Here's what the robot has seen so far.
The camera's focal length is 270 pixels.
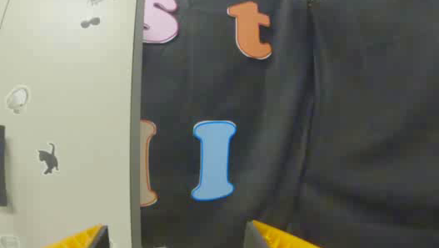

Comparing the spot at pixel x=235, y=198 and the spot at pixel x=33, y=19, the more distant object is the spot at pixel x=235, y=198.
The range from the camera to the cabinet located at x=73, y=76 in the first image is 399 mm.
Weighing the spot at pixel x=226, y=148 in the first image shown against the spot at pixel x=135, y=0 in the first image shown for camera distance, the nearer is the spot at pixel x=135, y=0 in the first image shown.
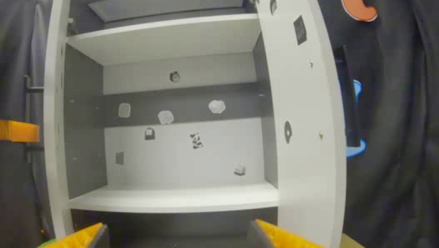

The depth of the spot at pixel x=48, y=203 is 919 mm.
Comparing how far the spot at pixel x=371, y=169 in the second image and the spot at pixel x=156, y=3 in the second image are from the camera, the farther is the spot at pixel x=371, y=169 in the second image.
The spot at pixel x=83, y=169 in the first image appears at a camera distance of 396 mm.
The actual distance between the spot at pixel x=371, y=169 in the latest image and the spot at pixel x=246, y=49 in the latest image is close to 700 mm.
